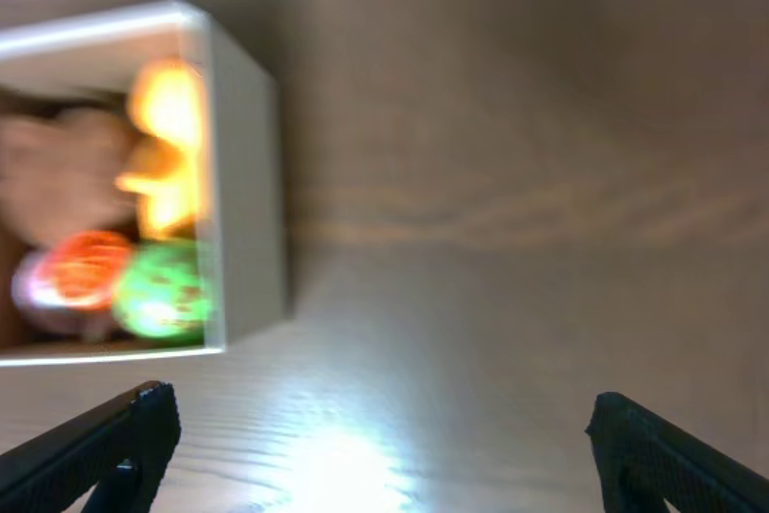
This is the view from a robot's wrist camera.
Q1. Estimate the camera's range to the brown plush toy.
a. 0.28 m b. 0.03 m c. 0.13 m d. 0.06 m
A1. a

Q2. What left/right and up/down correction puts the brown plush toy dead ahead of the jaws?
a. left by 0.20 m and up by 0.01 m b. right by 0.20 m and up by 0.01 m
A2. a

